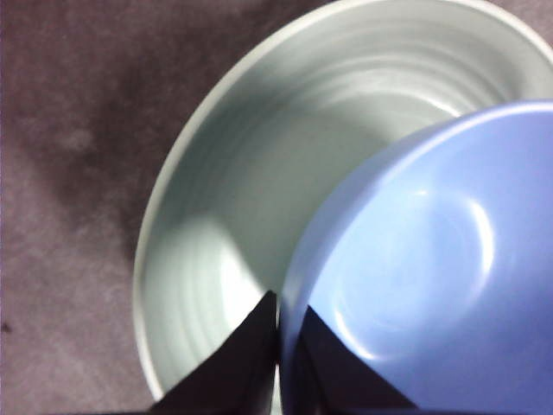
<question>Please tell me whether the surface at x=164, y=236 or the surface at x=467, y=279 is farther from the camera.</question>
<answer>It would be the surface at x=467, y=279.</answer>
<question>The surface at x=359, y=118 from the surface at x=437, y=212, distance?</question>
<answer>roughly 5.1 cm</answer>
<question>Please report the distance between the lens and the surface at x=359, y=118.</question>
<answer>About 15.4 cm from the camera.</answer>
<question>Which one is less deep in the scene, the surface at x=15, y=350 or the surface at x=483, y=225?</question>
<answer>The surface at x=15, y=350 is in front.</answer>
<question>Checking: how far is the surface at x=15, y=350 from the surface at x=511, y=71?</question>
<answer>approx 21.1 cm</answer>
